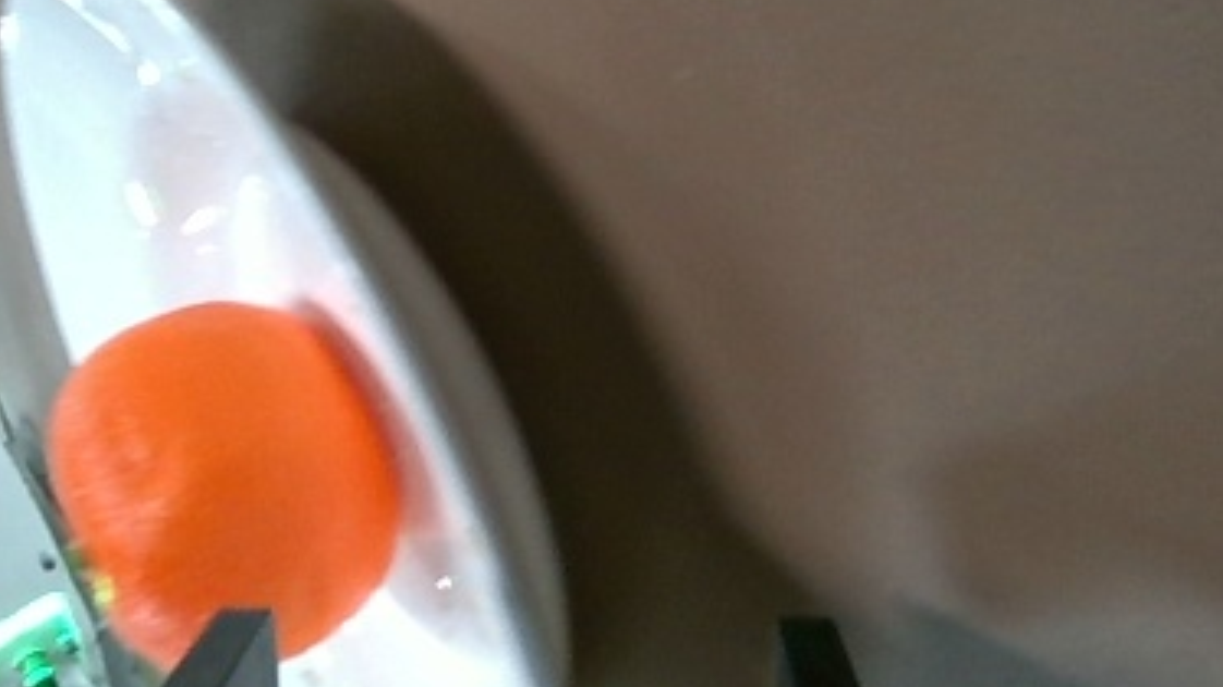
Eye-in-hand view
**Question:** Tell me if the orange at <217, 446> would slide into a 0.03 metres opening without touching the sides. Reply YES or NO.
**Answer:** NO

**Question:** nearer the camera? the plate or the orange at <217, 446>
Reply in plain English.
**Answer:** For the plate versus the orange at <217, 446>, closer to the camera is the orange.

